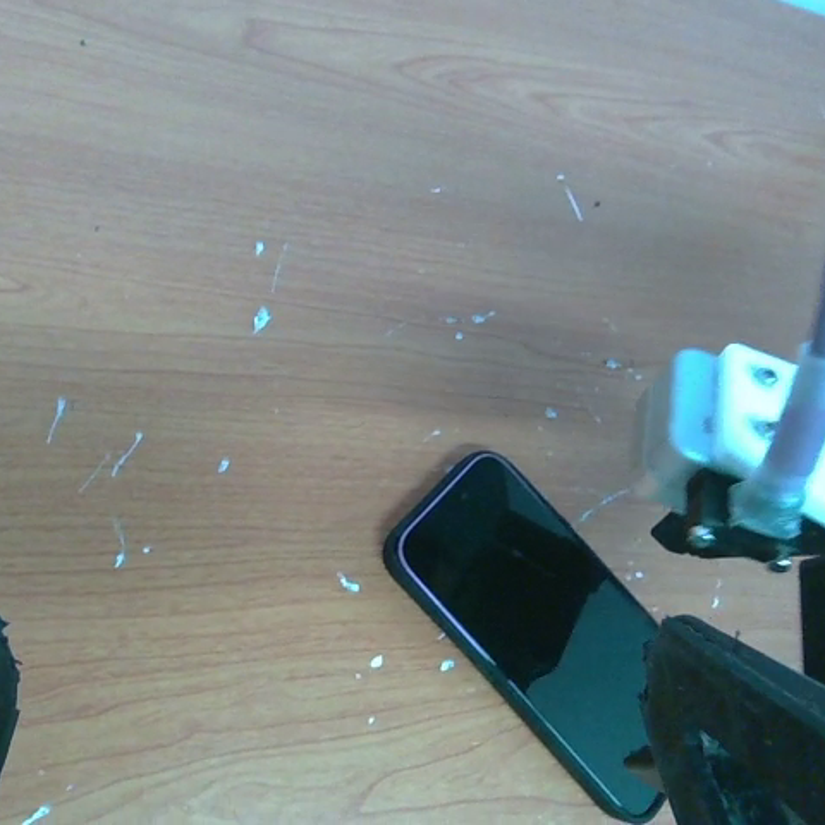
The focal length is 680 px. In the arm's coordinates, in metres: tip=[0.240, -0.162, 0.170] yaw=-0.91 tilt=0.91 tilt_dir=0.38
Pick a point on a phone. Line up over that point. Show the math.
Phone: pixel (487, 557)
Where the gripper would land: (170, 695)
Offset right in the picture ≈ 0.124 m
Offset up in the picture ≈ 0.055 m
Picture right, in the arm's axes = (cos(yaw), sin(yaw)) = (cos(-0.91), sin(-0.91)) = (0.614, -0.790)
Picture up, in the arm's axes = (-sin(yaw), cos(yaw)) = (0.790, 0.614)
Move = offset right × picture right + offset up × picture up = 0.124 × (0.614, -0.790) + 0.055 × (0.790, 0.614) = (0.120, -0.064) m
Goal = tip + move = (0.240, -0.162) + (0.120, -0.064) = (0.360, -0.226) m
Length of the move = √(0.120² + (-0.064)²) = 0.136 m
Lined up before moving (within 0.02 m)? 0.136 ≥ 0.02, so no
